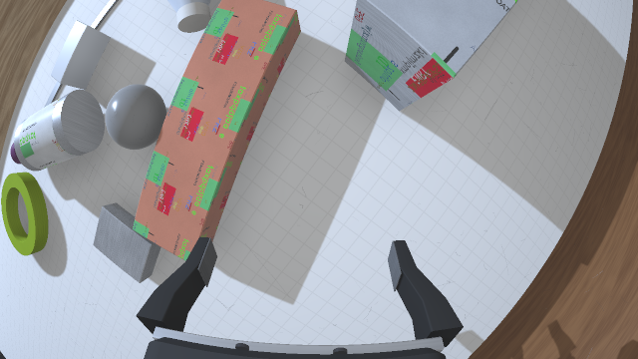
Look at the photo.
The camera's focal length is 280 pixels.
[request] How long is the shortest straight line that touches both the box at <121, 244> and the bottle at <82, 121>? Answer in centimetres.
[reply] 5 cm
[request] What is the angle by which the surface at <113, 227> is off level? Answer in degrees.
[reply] 0°
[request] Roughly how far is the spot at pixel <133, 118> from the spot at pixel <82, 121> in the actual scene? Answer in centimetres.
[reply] 9 cm
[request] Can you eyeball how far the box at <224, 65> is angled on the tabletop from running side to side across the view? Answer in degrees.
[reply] 67°
